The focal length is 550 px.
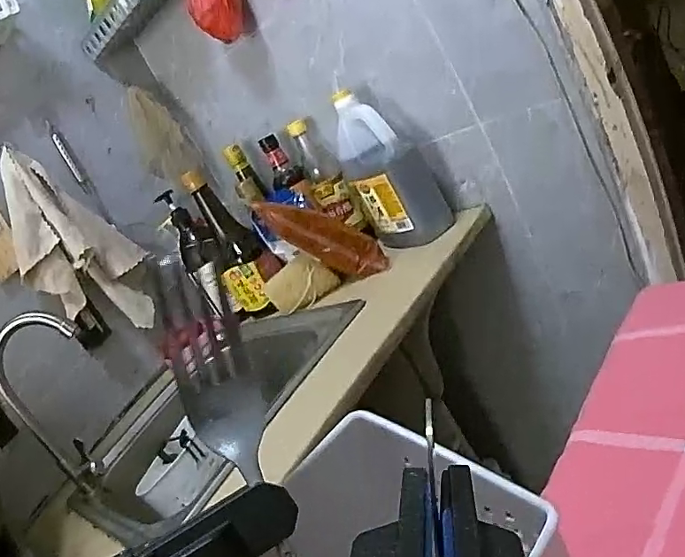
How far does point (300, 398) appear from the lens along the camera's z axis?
58.6 centimetres

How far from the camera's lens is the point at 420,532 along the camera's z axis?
8.9cm

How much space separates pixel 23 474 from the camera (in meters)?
0.731

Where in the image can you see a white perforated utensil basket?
(508, 519)

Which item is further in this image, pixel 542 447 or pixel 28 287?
pixel 542 447

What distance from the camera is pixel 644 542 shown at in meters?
0.238

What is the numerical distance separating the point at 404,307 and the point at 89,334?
1.806 feet

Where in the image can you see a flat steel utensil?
(430, 439)

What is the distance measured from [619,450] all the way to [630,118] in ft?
1.671

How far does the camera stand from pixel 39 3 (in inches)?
33.76

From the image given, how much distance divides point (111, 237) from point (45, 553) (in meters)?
0.521

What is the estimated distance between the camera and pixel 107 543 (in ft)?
1.776

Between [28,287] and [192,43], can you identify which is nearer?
[28,287]

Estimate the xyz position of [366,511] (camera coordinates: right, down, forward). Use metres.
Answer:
(0.008, 0.087, 0.192)

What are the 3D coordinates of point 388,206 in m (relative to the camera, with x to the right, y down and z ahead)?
(0.065, -0.104, 0.788)

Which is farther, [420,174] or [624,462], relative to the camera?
[420,174]

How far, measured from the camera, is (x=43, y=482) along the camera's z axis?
0.753 meters

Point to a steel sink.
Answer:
(260, 359)

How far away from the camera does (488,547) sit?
8.6cm

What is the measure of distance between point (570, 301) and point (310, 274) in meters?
0.412
